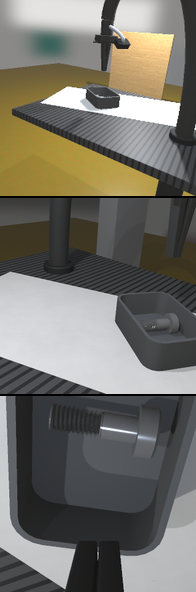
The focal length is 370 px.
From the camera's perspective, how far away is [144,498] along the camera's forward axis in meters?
0.33

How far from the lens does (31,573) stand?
40.4cm

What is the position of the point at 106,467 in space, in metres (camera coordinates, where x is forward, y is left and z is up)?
(0.316, -0.007, 0.022)

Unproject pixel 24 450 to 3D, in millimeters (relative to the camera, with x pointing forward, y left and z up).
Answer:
(281, 54, 33)

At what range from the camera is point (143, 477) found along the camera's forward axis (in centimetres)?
31.9

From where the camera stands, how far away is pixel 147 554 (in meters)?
0.38

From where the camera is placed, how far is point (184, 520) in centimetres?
34.7

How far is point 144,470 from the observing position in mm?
315

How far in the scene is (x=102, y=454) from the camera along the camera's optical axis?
0.31 m

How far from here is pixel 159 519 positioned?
286mm

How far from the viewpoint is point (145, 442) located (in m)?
0.26
